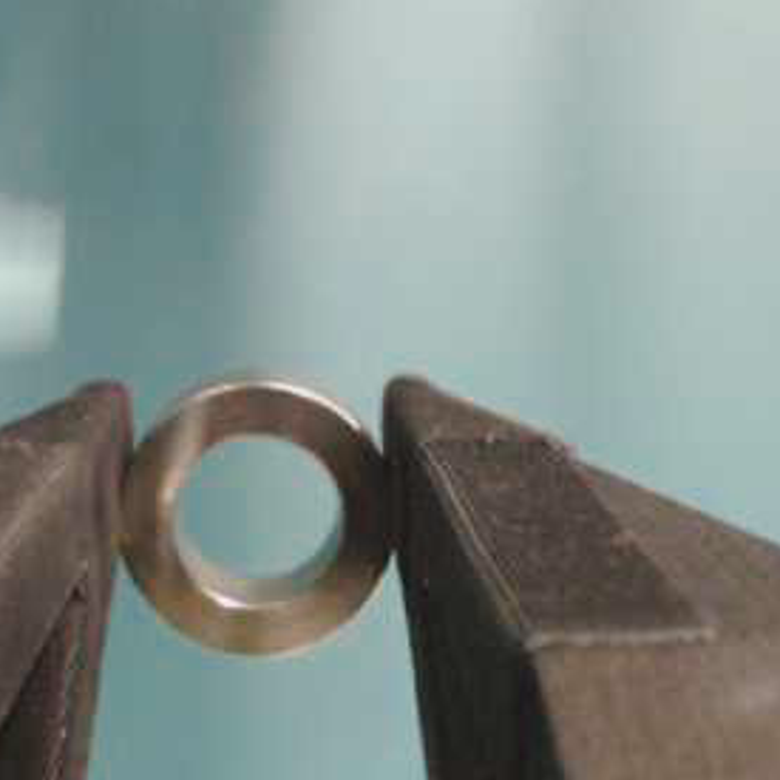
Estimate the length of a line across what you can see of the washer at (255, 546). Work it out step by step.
Physical span ≈ 2.4 cm
Edges: (255, 381), (255, 653)
Span in pixels = 653 - 381 = 272 px
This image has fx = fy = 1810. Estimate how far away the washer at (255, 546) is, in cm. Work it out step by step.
Depth = focal length * physical span / span in pixels = 1810 * 2.4 / 272 = 16.0 cm
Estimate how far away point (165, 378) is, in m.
0.260
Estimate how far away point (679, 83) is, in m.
0.295
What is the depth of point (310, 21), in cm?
28.9
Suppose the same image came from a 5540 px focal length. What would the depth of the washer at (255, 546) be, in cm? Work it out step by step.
Depth = focal length * physical span / span in pixels = 5540 * 2.4 / 272 = 48.9 cm
